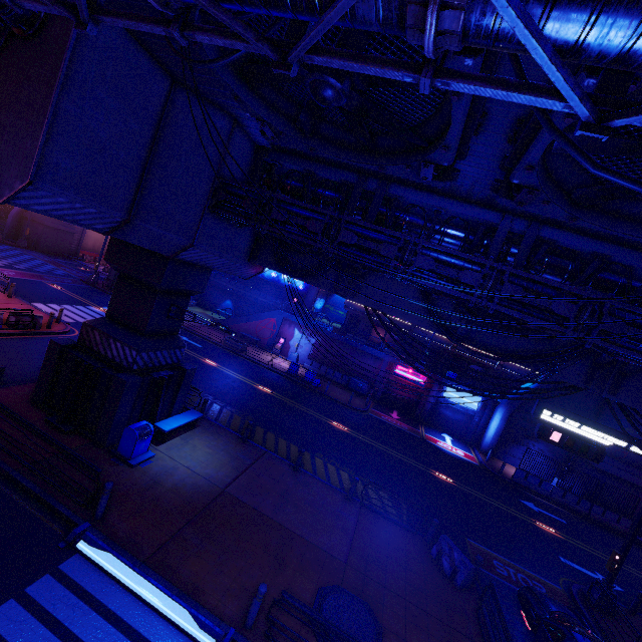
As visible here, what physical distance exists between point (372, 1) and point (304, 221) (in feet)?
28.0

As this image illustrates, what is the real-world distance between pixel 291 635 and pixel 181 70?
1547 centimetres

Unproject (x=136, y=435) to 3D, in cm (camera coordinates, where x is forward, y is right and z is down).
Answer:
(1146, -657, 410)

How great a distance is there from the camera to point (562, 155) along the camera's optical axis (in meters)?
5.75

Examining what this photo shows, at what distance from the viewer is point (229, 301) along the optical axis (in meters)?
45.1

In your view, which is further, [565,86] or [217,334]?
[217,334]

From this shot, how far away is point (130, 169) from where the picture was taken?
32.3 ft

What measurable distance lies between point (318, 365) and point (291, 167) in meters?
24.6

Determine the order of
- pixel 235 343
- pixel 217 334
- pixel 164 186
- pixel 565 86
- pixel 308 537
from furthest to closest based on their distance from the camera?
pixel 217 334 → pixel 235 343 → pixel 308 537 → pixel 164 186 → pixel 565 86

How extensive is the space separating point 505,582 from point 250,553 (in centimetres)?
1096

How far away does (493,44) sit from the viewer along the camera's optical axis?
2152 millimetres

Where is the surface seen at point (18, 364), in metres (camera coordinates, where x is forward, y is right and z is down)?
(15.30, -14.42, 2.08)

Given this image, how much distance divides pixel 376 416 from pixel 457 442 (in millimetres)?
8452

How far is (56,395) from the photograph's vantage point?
1260 cm

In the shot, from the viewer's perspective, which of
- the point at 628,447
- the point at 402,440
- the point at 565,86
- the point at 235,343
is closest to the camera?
the point at 565,86

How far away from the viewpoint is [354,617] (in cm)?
893

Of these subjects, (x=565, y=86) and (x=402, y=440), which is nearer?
(x=565, y=86)

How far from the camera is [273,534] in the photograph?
10852 mm

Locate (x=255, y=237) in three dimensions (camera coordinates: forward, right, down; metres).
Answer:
(15.10, -3.09, -3.94)

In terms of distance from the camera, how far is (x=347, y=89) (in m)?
5.67

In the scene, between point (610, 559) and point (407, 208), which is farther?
point (610, 559)

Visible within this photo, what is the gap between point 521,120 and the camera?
6.21 meters

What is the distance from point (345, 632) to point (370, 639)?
6.81 feet
